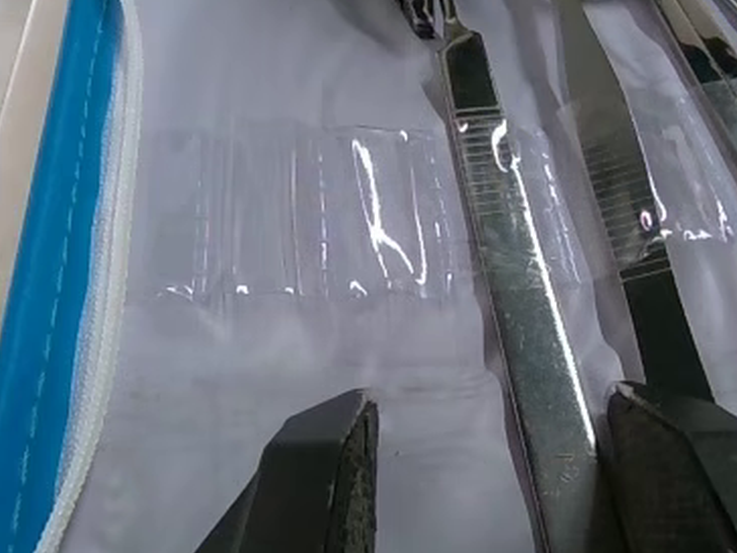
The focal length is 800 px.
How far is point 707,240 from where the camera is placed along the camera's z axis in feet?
0.366

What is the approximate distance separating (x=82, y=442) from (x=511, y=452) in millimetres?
53

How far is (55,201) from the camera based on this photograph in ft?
0.395

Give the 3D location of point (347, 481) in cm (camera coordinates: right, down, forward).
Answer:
(-0.2, 1.9, 7.3)

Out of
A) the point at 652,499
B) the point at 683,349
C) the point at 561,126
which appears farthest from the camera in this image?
the point at 561,126

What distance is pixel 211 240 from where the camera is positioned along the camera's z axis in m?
0.119

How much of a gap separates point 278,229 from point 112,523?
48 millimetres

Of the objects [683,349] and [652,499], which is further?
[683,349]

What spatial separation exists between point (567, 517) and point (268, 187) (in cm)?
6.7

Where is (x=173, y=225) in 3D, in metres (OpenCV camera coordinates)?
(-0.028, -0.007, 0.120)

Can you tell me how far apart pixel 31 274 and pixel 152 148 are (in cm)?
2.8

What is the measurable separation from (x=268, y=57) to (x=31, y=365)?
0.068 meters

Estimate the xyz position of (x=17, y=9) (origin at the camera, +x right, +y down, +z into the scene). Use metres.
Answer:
(-0.080, -0.061, 0.191)

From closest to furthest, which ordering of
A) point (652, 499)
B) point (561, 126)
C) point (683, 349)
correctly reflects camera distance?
point (652, 499) < point (683, 349) < point (561, 126)

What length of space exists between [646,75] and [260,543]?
105 millimetres

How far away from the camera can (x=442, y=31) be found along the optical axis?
5.83 inches

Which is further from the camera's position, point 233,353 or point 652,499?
point 233,353

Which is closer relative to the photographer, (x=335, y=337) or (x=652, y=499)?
(x=652, y=499)

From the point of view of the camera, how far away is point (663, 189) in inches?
4.64

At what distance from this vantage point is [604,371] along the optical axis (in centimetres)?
10.3

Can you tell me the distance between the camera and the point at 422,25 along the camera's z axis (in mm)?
146

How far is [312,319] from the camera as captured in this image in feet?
0.365

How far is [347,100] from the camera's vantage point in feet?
0.455
